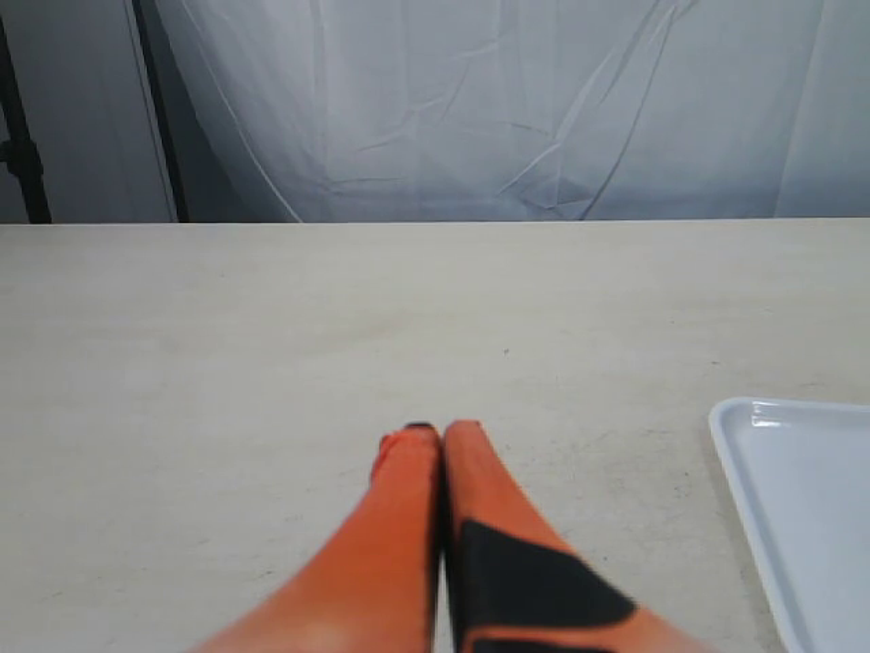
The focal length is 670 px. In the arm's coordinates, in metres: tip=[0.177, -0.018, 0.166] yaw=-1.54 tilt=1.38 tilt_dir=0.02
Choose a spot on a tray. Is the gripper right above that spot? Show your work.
Tray: at (801, 517)
Going straight down, the gripper lands: below the picture
Error right in the picture ≈ 0.208 m
Error up in the picture ≈ 0.167 m
Picture right, in the arm's axes = (cos(yaw), sin(yaw)) = (cos(-1.54), sin(-1.54)) = (0.031, -1.000)
Picture up, in the arm's axes = (-sin(yaw), cos(yaw)) = (1.000, 0.031)
Move = error right × picture right + error up × picture up = 0.208 × (0.031, -1.000) + 0.167 × (1.000, 0.031) = (0.173, -0.203) m
Target = tip + move = (0.177, -0.018) + (0.173, -0.203) = (0.350, -0.221) m
Distance to move = √(0.173² + (-0.203)²) = 0.267 m
Lined up (within 0.02 m)? 0.267 ≥ 0.02, so no
